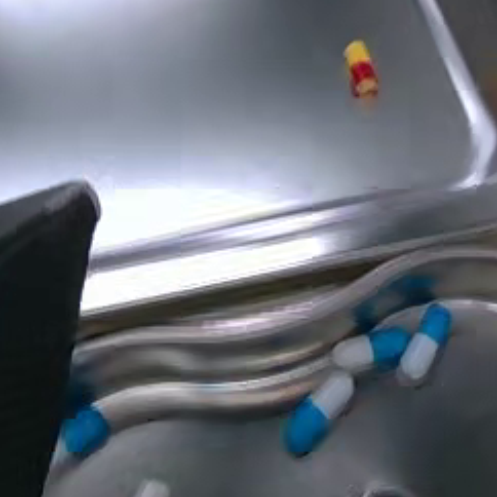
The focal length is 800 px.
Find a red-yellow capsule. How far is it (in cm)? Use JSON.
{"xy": [360, 70], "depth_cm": 26.4}
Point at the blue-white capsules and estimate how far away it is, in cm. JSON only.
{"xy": [364, 352], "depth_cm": 20.8}
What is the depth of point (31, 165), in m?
0.249
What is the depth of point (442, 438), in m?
0.202
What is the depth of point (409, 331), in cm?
21.4
